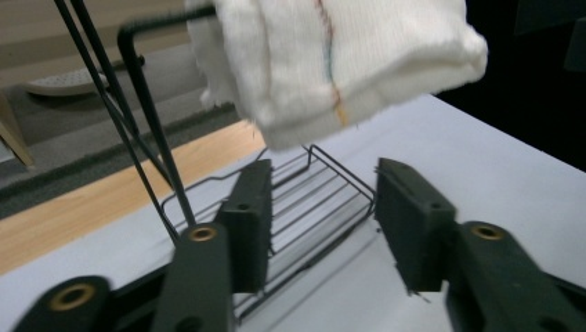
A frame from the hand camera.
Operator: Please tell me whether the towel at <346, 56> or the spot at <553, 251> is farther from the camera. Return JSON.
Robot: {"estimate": "spot at <553, 251>"}
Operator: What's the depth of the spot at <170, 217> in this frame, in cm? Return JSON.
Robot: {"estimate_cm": 35.0}
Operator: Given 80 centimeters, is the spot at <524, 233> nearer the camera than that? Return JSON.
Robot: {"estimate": true}
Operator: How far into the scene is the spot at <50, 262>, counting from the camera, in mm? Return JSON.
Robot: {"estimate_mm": 303}
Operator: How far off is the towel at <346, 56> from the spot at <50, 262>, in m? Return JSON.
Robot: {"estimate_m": 0.354}
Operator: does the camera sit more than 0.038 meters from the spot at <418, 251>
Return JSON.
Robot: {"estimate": true}
